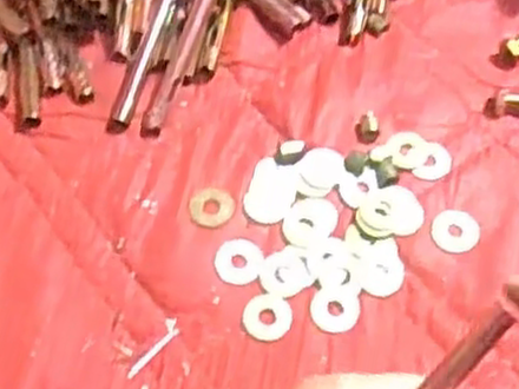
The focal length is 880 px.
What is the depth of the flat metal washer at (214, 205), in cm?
42.4
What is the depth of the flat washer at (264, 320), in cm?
40.0
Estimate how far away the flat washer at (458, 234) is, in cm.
42.8
